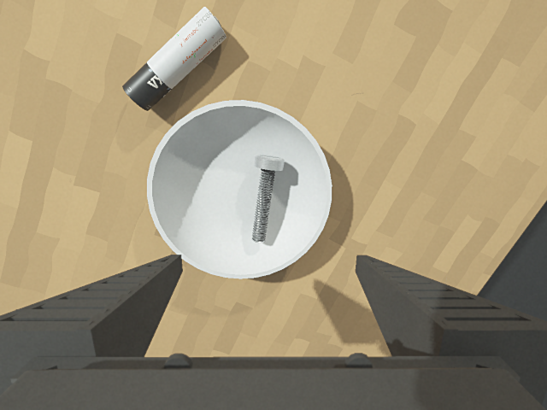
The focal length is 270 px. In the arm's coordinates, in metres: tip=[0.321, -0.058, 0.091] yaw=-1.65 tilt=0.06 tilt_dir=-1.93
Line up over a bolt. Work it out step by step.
Bolt: at (264, 193)
Where the gripper would land: (263, 212)
Offset right in the picture: about 0.001 m
Offset up in the picture: about 0.014 m
Picture right, in the arm's axes = (cos(yaw), sin(yaw)) = (cos(-1.65), sin(-1.65)) = (-0.079, -0.997)
Picture up, in the arm's axes = (-sin(yaw), cos(yaw)) = (0.997, -0.079)
Move = offset right * picture right + offset up * picture up = 0.001 * (-0.079, -0.997) + 0.014 * (0.997, -0.079) = (0.014, -0.002) m
Target = tip + move = (0.321, -0.058) + (0.014, -0.002) = (0.335, -0.060) m
Distance to move = sqrt(0.014^2 + (-0.002)^2) = 0.014 m
Lined up before the move (within 0.02 m)? 0.014 < 0.02, so yes
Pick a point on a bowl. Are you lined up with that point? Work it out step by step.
Bowl: at (224, 189)
Where the gripper would land: (263, 212)
Offset right in the picture: about -0.026 m
Offset up in the picture: about 0.013 m
Picture right, in the arm's axes = (cos(yaw), sin(yaw)) = (cos(-1.65), sin(-1.65)) = (-0.079, -0.997)
Picture up, in the arm's axes = (-sin(yaw), cos(yaw)) = (0.997, -0.079)
Move = offset right * picture right + offset up * picture up = -0.026 * (-0.079, -0.997) + 0.013 * (0.997, -0.079) = (0.015, 0.025) m
Target = tip + move = (0.321, -0.058) + (0.015, 0.025) = (0.336, -0.033) m
Distance to move = sqrt(0.015^2 + 0.025^2) = 0.029 m
Lined up (within 0.02 m)? 0.029 >= 0.02, so no
